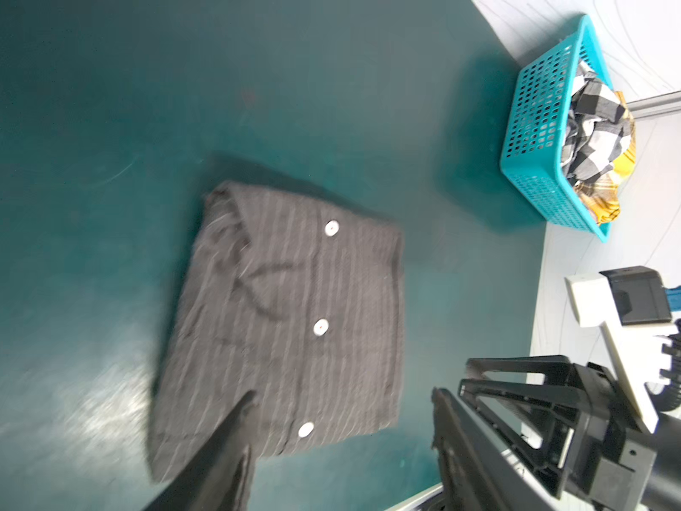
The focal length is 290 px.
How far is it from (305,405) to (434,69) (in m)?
0.41

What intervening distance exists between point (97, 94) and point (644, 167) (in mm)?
865

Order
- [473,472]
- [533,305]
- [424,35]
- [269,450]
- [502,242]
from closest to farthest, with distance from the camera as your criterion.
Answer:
1. [473,472]
2. [269,450]
3. [424,35]
4. [502,242]
5. [533,305]

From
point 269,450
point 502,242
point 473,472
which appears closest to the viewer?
point 473,472

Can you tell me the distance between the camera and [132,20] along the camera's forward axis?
196 mm

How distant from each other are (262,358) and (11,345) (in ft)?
0.49

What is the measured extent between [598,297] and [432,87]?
0.31m

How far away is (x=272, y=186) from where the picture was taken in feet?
0.86

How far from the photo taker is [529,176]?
46.2 cm

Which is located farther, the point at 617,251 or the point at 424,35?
the point at 617,251

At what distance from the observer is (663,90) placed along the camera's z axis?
540mm

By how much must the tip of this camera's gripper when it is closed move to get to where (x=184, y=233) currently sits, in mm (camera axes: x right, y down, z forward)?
(-122, -65, 129)

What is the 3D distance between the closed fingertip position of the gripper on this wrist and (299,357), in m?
0.16

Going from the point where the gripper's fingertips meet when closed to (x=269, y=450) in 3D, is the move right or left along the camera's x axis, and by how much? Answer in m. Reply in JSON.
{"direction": "left", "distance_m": 0.060}

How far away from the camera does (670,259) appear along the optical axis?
1.704 feet

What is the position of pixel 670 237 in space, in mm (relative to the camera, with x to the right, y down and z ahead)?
(626, -32, 523)

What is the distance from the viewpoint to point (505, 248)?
1.758 feet

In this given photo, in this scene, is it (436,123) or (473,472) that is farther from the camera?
(436,123)

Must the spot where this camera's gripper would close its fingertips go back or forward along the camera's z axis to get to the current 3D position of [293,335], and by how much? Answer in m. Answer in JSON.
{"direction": "forward", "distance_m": 0.149}

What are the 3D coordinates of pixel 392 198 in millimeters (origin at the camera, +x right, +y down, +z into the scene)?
(65, -66, 351)

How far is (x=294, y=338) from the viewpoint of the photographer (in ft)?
0.80

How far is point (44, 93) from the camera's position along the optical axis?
175 millimetres

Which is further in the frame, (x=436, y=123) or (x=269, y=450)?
(x=436, y=123)

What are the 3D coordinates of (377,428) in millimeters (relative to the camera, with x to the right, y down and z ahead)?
(41, 177, 316)

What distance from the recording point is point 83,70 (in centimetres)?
18.4

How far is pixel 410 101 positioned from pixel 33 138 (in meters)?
0.35

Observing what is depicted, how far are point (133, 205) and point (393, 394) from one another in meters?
0.30
